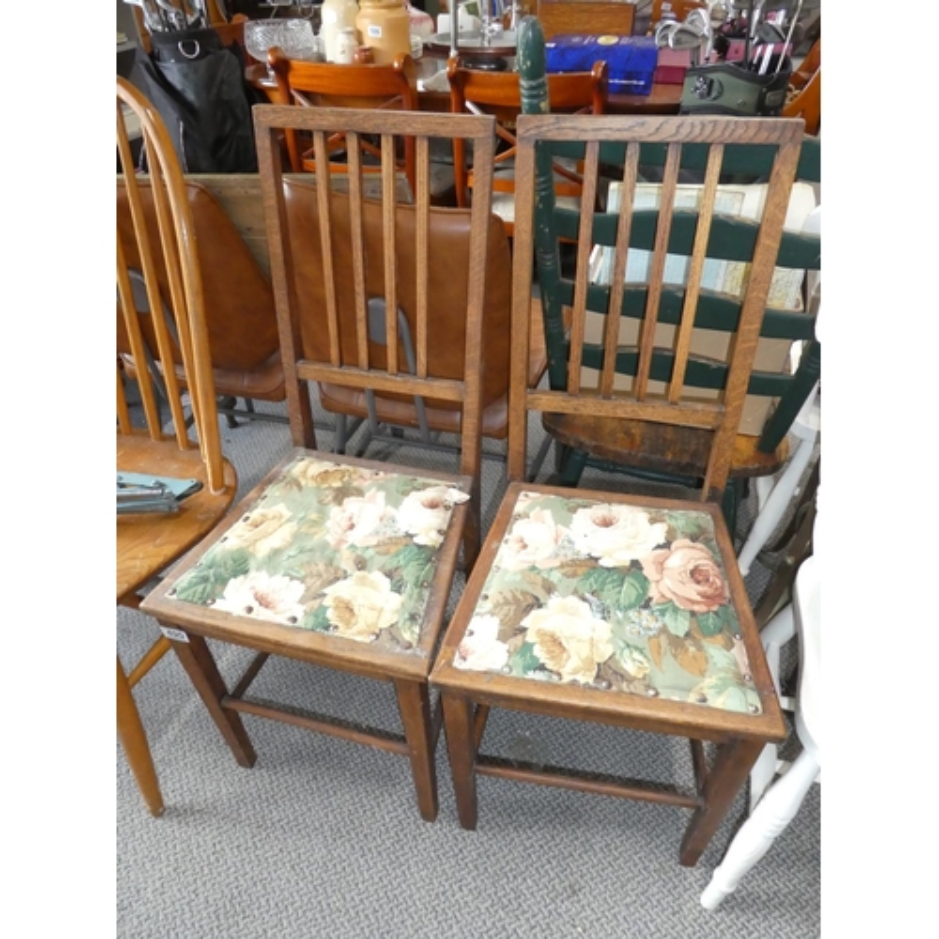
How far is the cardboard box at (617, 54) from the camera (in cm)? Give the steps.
Edges: (545, 64), (656, 66)
Real size ~ 33.8 cm
Size in the image = sqrt((656 - 545)**2 + (66 - 64)**2) = 111 px
Focal length ~ 670 px
Depth = focal length * real size / size in the image = 670 * 33.8 / 111 = 204.0 cm
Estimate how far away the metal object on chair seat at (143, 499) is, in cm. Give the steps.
Edges: (116, 504), (178, 503)
Real size ~ 9.4 cm
Size in the image = sqrt((178 - 116)**2 + (504 - 503)**2) = 62 px
Depth = focal length * real size / size in the image = 670 * 9.4 / 62 = 101.6 cm
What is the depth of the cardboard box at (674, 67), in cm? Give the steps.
Edges: (672, 48), (672, 84)
Real size ~ 11.2 cm
Size in the image = 84 - 48 = 36 px
Depth = focal length * real size / size in the image = 670 * 11.2 / 36 = 208.4 cm
